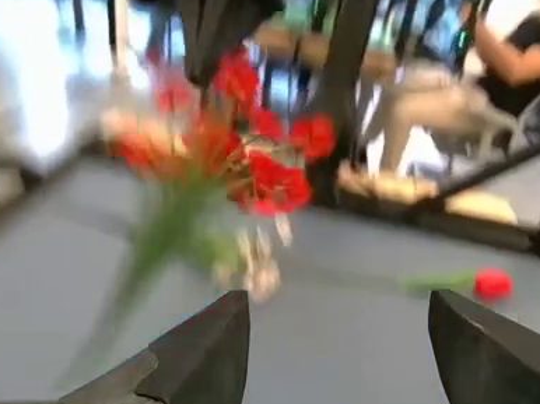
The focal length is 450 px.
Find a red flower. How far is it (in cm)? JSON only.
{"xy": [491, 280], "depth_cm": 59.1}
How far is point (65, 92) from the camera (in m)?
3.14
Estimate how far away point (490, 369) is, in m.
0.08
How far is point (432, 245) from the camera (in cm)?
68.1
